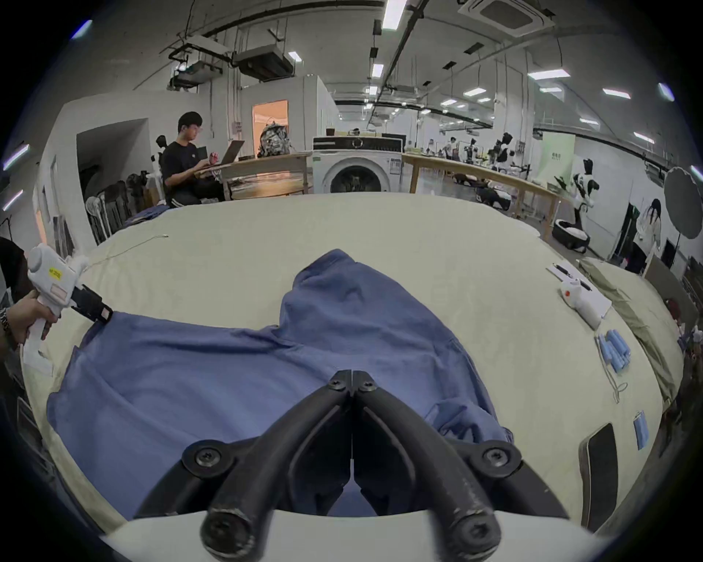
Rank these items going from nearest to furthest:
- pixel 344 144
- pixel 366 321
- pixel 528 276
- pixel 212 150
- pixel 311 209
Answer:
pixel 366 321
pixel 528 276
pixel 311 209
pixel 344 144
pixel 212 150

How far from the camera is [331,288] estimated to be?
0.976 ft

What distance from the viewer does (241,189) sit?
166.6 cm

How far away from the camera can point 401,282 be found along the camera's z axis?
32.8 cm

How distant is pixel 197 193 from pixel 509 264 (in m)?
2.137

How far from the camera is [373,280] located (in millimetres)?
302

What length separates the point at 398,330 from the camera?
0.779 ft

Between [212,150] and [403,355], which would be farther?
[212,150]

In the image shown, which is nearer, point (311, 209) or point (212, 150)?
point (311, 209)

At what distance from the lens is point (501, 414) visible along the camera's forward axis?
0.149 m

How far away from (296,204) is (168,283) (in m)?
0.505

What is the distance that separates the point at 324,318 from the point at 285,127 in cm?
169.1

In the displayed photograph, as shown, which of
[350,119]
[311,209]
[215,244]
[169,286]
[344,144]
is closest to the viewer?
[169,286]

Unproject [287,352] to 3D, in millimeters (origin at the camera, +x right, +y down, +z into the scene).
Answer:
(-73, 81, 221)

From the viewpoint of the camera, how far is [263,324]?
0.835 ft

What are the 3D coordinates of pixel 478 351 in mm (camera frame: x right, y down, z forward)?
(155, 87, 216)

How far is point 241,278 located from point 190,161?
1.826 meters

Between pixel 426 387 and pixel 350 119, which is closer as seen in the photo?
pixel 426 387

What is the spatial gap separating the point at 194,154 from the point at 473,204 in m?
2.182

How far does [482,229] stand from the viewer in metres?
0.551

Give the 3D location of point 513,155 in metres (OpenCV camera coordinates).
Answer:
(2.960, -2.294, 2.559)

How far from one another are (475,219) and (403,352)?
0.635 m

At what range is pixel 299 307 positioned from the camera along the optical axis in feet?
0.895
